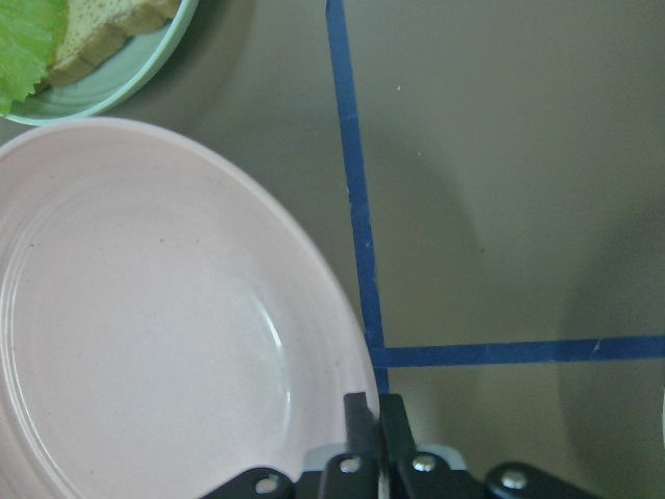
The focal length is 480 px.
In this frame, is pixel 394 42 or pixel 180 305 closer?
pixel 180 305

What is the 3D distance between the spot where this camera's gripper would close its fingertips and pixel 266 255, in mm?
68

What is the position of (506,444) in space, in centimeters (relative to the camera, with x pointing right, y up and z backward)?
(8.1, -9.1, -22.8)

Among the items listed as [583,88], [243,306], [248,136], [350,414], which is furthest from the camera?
[248,136]

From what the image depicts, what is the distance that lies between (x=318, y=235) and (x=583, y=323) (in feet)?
0.430

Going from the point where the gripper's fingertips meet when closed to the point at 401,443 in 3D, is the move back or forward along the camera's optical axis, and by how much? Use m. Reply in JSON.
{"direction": "back", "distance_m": 0.034}

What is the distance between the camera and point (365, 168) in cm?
24.0

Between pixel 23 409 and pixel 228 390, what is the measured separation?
3.88 inches

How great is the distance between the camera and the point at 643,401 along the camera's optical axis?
0.209 m

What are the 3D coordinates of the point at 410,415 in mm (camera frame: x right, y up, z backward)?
(38, -82, -241)

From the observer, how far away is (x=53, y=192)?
185 mm

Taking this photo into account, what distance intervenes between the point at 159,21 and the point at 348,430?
0.229m

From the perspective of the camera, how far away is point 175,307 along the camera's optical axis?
18.7cm

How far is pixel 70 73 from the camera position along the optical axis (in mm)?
270

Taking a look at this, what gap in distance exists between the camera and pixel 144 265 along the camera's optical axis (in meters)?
0.187

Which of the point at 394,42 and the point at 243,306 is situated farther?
the point at 394,42

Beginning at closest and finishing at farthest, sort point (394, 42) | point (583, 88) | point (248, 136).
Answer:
point (583, 88) → point (394, 42) → point (248, 136)

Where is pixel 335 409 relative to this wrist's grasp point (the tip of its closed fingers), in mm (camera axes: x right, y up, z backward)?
(-13, 3, -6)

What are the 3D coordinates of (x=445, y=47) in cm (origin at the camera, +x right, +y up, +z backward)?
(5.1, 9.5, -22.5)

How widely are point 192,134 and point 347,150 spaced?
0.091 meters

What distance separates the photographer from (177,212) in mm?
178

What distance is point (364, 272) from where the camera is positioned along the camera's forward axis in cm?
24.4

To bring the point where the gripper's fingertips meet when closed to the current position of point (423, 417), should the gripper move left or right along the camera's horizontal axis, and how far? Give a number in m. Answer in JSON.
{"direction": "right", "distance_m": 0.031}

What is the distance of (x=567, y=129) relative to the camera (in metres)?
0.211

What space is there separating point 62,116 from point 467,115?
22.4 centimetres

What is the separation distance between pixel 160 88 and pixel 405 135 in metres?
0.144

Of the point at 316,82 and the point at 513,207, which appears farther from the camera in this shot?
the point at 316,82
